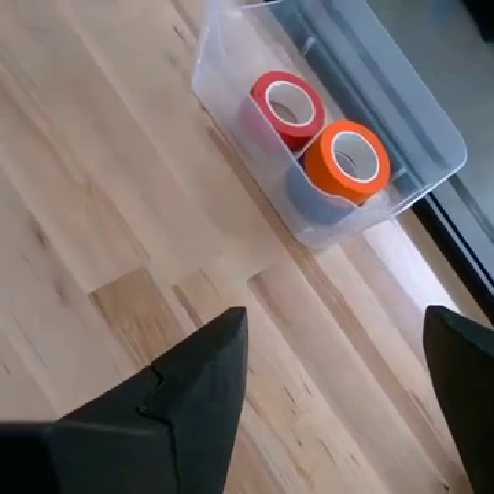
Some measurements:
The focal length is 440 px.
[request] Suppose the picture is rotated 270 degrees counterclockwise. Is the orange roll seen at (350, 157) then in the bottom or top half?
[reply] bottom
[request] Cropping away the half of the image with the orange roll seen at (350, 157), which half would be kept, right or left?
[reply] left
